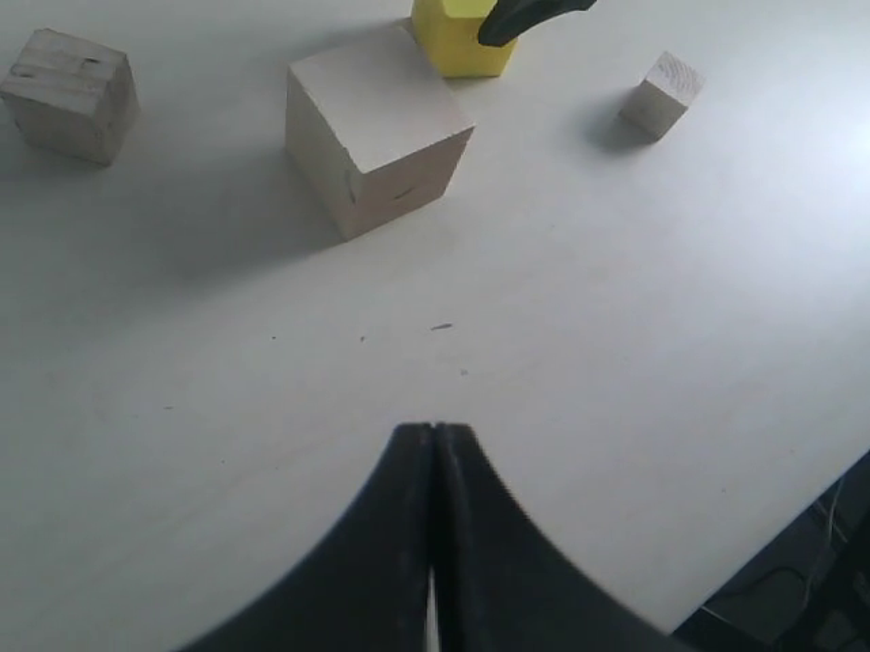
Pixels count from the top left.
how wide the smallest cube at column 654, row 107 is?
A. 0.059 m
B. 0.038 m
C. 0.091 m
B
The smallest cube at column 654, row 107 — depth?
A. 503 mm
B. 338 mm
A
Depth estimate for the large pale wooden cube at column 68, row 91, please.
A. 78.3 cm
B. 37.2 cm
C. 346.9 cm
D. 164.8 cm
B
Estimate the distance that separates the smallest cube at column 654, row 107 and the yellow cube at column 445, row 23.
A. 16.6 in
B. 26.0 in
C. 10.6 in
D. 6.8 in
D
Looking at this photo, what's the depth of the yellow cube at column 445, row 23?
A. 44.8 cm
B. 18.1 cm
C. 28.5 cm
A
